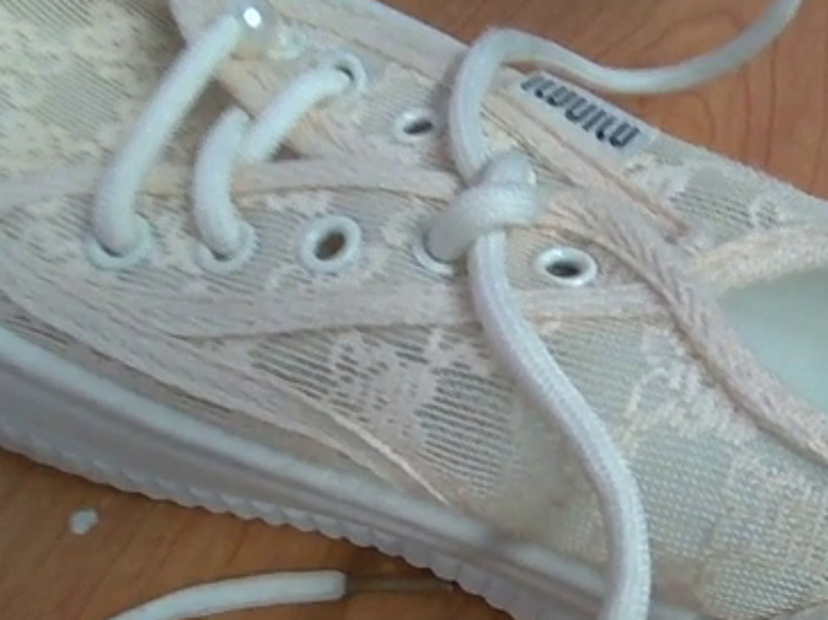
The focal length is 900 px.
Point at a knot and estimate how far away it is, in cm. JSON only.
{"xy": [500, 201], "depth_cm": 11.5}
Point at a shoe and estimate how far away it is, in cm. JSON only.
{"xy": [174, 217], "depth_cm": 12.4}
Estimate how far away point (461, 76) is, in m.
0.13
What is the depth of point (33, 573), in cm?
15.2
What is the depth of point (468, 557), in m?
0.13
